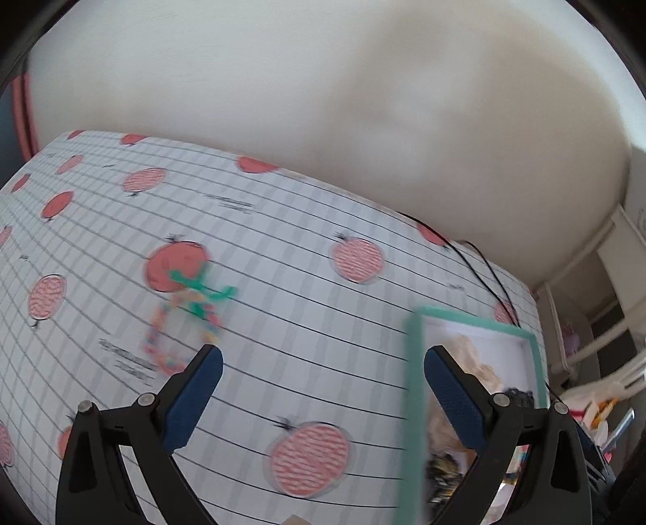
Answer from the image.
For this image, is the surface at (468, 204) less than 800 millimeters away from the camera?
yep
hey which is further back, the surface at (407, 73) or the surface at (395, 450)
surface at (407, 73)
The surface at (139, 295) — depth? Answer in mm. Digits only.
190
